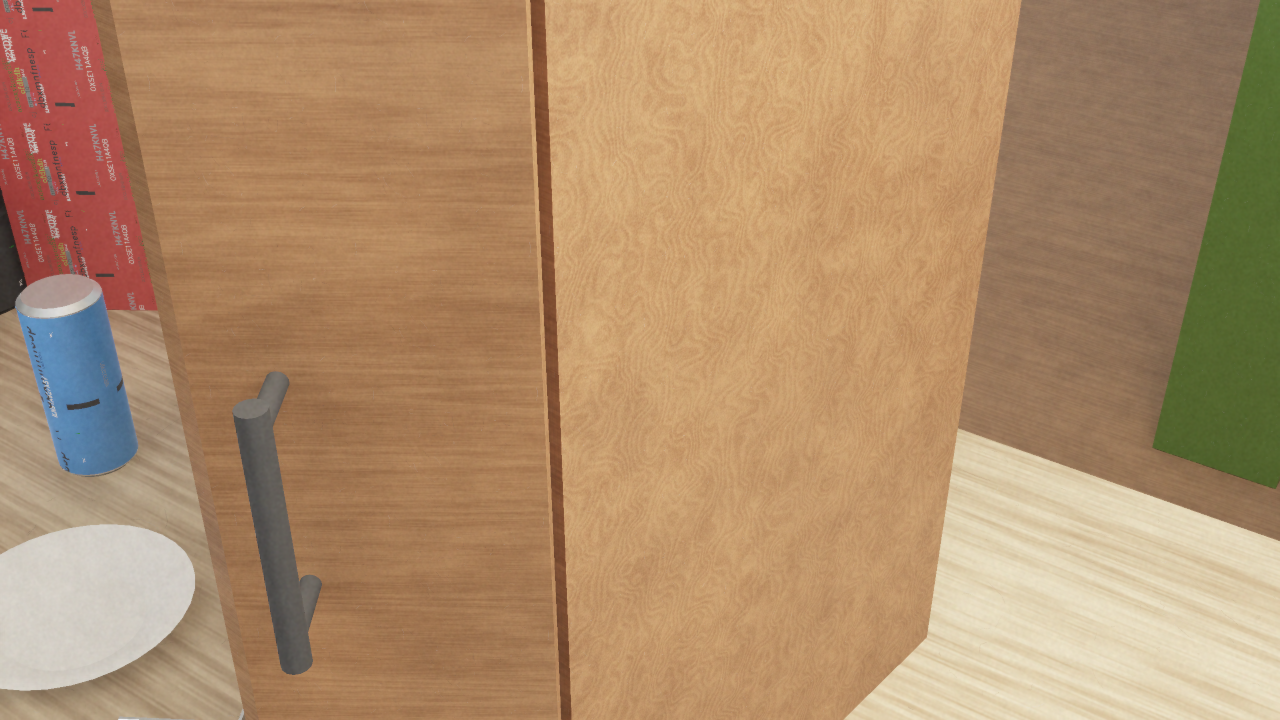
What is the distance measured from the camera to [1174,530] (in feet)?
3.03

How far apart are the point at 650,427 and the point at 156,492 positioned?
1.789 feet

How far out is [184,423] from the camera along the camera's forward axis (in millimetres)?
663

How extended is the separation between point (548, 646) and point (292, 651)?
96 mm

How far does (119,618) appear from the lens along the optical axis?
848 mm

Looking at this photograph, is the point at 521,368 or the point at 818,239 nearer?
the point at 521,368

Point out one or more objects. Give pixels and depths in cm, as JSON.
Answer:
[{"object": "can", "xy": [78, 374], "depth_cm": 92.4}]

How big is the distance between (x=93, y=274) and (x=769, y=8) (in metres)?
0.81

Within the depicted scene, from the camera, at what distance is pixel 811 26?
0.51 metres

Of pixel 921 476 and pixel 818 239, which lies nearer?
pixel 818 239

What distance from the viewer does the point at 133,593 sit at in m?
0.87

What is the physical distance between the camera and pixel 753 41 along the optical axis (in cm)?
48.9

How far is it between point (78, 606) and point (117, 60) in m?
0.42

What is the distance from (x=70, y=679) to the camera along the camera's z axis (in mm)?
787

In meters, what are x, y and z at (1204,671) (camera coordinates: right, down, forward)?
(0.325, 0.180, 0.817)

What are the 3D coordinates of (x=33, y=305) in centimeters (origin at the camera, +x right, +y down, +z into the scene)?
(-38.6, -3.5, 90.2)

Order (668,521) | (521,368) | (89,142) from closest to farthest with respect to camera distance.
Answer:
1. (521,368)
2. (668,521)
3. (89,142)

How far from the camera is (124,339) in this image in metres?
1.12
